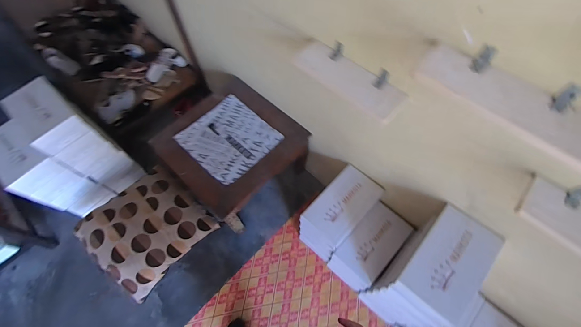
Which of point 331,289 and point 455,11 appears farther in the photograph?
point 331,289

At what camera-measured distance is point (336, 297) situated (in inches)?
47.03

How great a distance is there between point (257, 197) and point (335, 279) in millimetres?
540

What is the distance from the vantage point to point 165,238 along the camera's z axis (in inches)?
40.70

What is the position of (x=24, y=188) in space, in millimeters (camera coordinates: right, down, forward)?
(-954, 89, 975)

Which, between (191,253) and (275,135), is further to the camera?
(191,253)

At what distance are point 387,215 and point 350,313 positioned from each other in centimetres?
48.8

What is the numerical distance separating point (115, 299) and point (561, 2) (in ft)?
5.223

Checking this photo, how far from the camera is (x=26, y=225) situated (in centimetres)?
114.9

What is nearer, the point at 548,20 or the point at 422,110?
the point at 548,20

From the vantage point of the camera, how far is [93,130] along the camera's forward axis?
3.495 ft

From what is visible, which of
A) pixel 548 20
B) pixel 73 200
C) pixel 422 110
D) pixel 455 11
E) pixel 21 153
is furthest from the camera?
pixel 73 200

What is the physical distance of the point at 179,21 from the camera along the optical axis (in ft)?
4.365

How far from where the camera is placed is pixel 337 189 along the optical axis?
3.329 feet

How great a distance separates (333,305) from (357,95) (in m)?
0.921

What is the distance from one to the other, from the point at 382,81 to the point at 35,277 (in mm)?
1585

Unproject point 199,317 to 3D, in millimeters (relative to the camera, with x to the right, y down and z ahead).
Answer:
(-388, 660, 1163)

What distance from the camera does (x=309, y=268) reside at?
4.110ft

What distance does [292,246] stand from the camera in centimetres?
129.2

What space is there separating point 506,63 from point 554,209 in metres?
0.309

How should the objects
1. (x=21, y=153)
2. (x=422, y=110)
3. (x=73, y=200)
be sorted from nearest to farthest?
1. (x=422, y=110)
2. (x=21, y=153)
3. (x=73, y=200)

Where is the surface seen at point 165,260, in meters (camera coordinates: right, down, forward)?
(-0.468, 0.364, 1.018)

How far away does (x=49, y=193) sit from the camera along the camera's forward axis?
106.2cm
